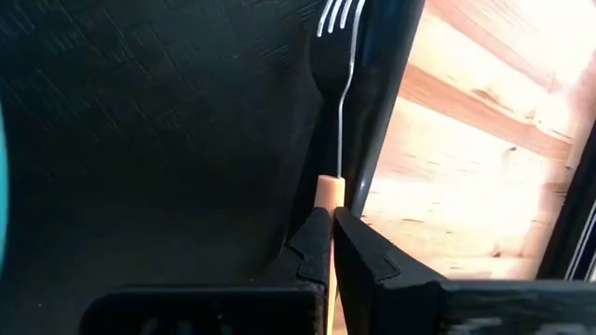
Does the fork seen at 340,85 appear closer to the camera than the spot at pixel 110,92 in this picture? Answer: No
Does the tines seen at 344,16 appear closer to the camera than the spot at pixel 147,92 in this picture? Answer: No
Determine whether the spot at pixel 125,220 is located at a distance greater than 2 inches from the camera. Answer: Yes
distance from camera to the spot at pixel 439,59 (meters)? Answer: It's roughly 0.157 meters from the lens.
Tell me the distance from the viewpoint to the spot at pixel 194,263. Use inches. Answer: Around 4.6 inches.
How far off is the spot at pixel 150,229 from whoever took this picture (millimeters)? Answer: I'd say 105 millimeters.
